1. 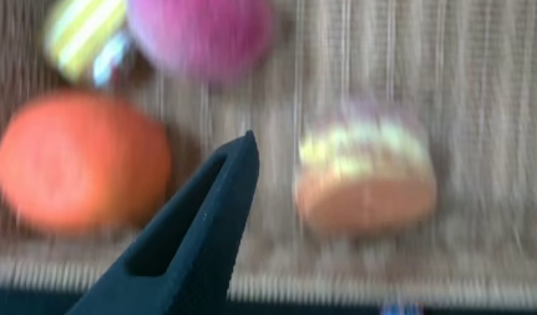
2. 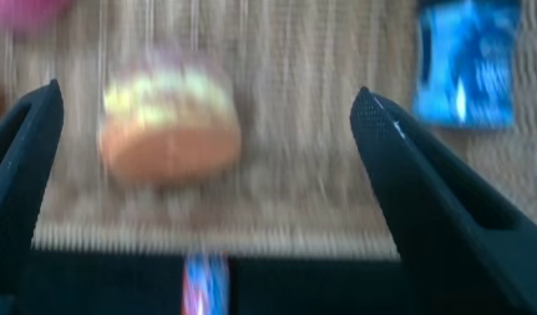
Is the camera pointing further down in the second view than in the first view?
Yes
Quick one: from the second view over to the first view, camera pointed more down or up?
Up
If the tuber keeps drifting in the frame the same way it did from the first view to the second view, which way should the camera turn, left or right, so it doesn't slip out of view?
Left
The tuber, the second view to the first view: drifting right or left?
Right
